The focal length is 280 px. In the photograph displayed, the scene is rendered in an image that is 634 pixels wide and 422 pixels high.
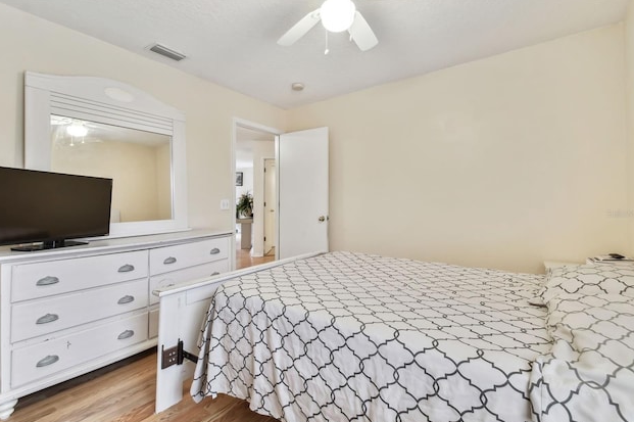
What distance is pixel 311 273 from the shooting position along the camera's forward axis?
6.34 feet

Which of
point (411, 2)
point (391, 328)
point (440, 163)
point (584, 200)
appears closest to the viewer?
point (391, 328)

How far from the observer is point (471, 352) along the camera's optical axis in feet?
3.09

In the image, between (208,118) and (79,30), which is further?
(208,118)

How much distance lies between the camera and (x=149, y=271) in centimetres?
212

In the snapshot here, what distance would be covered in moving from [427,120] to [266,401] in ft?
9.21

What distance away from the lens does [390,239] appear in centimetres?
319

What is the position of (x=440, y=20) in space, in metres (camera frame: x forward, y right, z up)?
(2.05, 0.89, 1.36)

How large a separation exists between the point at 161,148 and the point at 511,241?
3.29 meters

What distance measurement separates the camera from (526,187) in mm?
2440

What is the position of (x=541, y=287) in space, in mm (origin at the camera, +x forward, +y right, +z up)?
(1608, 1276, -436)

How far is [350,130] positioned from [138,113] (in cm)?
221

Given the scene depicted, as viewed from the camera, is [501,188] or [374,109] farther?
[374,109]

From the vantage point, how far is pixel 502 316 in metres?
1.25

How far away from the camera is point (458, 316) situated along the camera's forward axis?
1.25 meters

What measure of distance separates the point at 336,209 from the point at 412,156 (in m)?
1.11

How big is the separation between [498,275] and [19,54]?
3540 mm

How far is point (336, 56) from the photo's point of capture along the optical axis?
2575 mm

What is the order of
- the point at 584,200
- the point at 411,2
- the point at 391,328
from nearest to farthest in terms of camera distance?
the point at 391,328 < the point at 411,2 < the point at 584,200

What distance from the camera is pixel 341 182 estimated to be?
11.6 ft

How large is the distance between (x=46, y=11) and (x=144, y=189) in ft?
4.35

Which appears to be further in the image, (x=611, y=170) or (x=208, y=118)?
(x=208, y=118)

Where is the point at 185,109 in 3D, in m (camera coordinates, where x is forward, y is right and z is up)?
(2.84, -1.31, 1.01)
